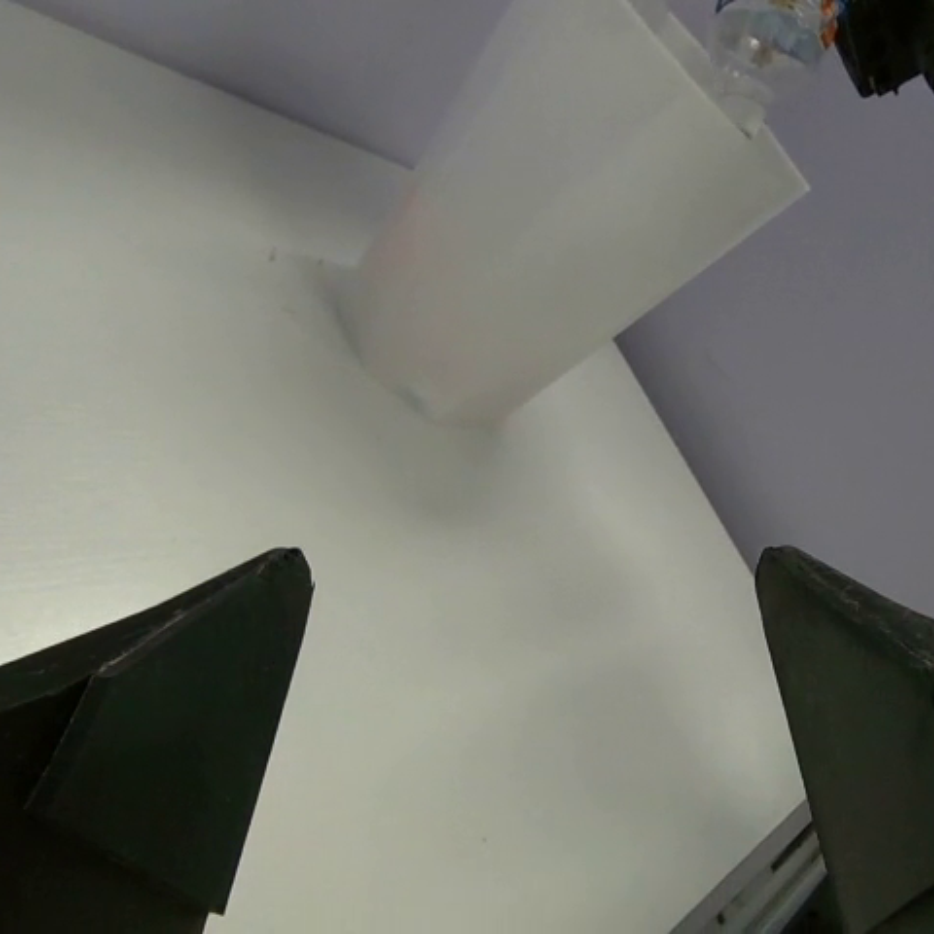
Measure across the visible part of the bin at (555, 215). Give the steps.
True size ≈ 17.9 cm
Edges: (455, 98), (626, 325)
Size in the image = √((626 − 455)² + (325 − 98)²) = 284 px
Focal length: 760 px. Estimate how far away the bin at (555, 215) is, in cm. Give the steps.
Depth = focal length × true size / size in the image = 760 × 17.9 / 284 = 47.9 cm
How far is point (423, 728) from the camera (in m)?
0.40
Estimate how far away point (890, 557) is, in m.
0.77
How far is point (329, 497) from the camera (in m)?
0.45
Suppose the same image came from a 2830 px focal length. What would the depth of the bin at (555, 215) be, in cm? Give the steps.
Depth = focal length × true size / size in the image = 2830 × 17.9 / 284 = 178.4 cm
